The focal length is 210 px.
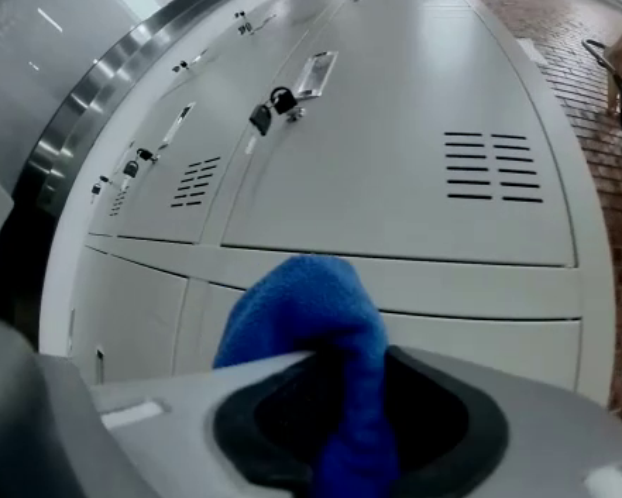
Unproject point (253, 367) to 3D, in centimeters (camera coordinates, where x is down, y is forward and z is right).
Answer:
(4.5, 7.8, -2.3)

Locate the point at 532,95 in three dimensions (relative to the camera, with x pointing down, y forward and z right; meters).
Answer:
(-0.139, 0.096, 0.185)

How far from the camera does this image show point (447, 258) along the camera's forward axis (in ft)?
0.337

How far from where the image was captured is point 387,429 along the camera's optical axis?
91mm

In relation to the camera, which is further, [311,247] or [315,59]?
[315,59]

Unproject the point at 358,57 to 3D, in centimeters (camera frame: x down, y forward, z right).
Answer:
(-23.2, 19.9, 4.5)

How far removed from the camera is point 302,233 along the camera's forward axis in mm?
150

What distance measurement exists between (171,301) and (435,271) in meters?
0.225

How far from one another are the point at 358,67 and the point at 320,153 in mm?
134

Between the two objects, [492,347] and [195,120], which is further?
[195,120]

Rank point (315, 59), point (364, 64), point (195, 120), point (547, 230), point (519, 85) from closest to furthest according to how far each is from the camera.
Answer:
point (547, 230)
point (519, 85)
point (364, 64)
point (315, 59)
point (195, 120)

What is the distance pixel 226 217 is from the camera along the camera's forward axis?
0.626ft

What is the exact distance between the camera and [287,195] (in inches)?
6.59

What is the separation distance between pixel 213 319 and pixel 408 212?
163 millimetres

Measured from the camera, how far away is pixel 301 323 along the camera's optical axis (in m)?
0.094

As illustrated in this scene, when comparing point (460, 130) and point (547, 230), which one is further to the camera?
point (460, 130)

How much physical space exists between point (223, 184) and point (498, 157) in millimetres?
239

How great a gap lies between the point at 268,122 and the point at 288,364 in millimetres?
187

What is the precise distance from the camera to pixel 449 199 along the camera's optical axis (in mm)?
111

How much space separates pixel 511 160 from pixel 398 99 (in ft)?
0.359

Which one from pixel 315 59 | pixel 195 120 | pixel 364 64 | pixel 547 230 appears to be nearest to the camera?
pixel 547 230

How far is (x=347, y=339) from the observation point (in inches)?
3.74

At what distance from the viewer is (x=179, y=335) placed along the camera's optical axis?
0.177 meters
